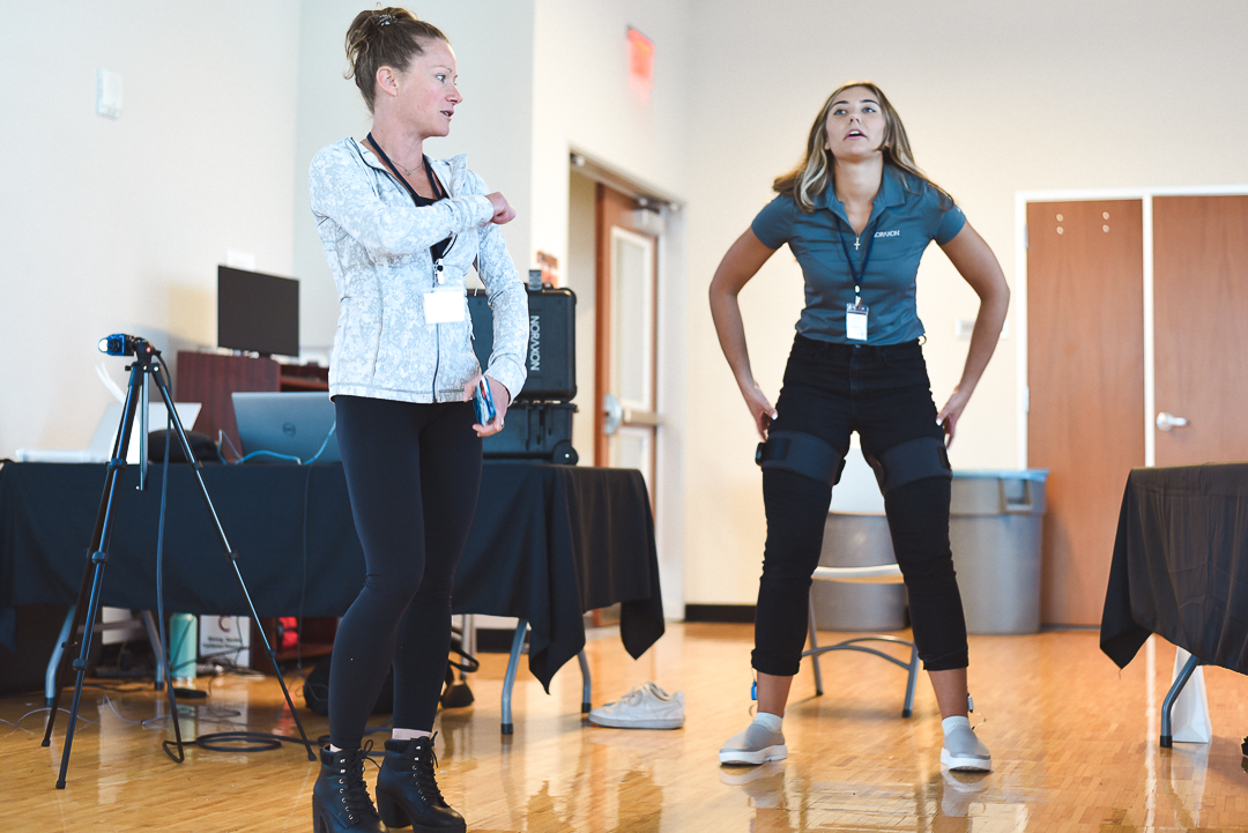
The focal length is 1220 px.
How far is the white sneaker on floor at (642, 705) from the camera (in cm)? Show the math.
Opposite edges: (589, 714), (685, 713)
Physical size ≈ 24.9 cm
Size in pixels = √((685 - 589)² + (714 - 713)²) = 96 px
Distance from the camera = focal length × physical size / size in pixels = 1220 × 24.9 / 96 = 316.4 cm
